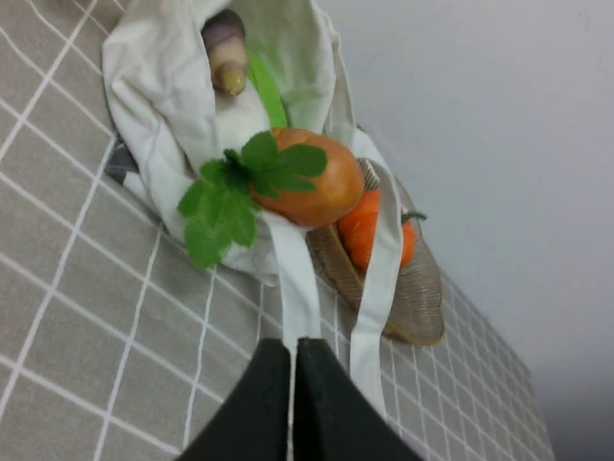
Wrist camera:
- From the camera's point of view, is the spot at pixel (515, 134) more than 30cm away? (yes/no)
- yes
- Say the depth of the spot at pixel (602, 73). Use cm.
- 61cm
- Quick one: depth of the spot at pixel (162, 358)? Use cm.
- 30cm
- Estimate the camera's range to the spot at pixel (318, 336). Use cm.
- 36cm
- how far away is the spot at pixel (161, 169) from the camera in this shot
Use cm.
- 33cm
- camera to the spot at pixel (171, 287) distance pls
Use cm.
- 33cm
